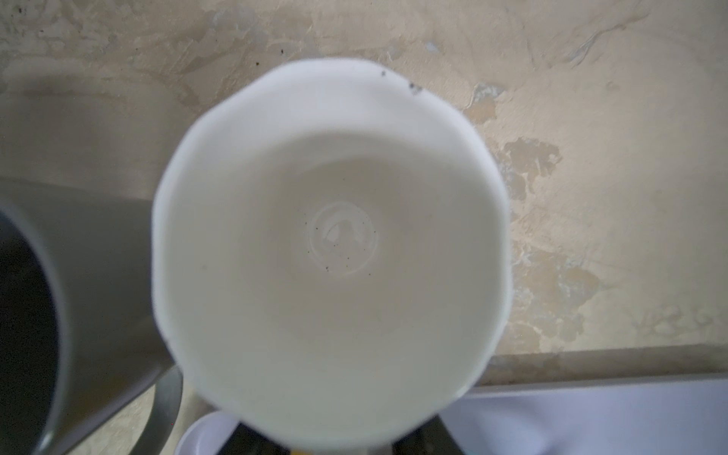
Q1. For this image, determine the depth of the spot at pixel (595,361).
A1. Around 7 in

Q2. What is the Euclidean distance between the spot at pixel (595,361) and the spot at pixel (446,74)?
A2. Around 8 in

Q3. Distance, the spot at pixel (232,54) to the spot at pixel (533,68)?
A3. Around 8 in

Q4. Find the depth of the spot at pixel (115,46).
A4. Around 7 in

